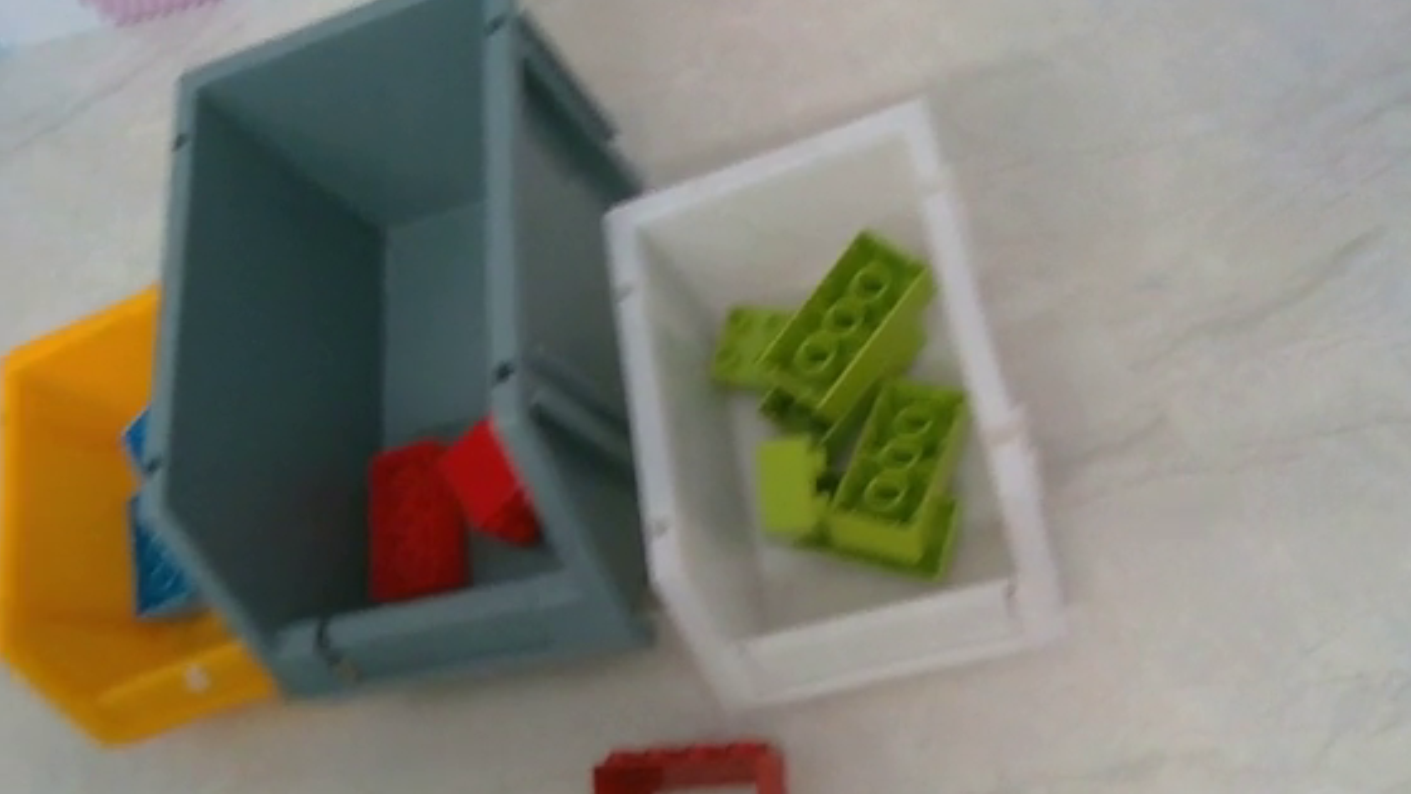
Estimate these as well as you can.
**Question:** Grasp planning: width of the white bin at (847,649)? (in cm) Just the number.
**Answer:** 12.0

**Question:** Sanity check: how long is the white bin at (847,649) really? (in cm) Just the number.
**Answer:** 18.5

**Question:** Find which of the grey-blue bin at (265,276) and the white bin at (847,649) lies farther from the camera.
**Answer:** grey-blue bin

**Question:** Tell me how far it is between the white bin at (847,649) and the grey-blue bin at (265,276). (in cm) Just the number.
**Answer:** 28.5

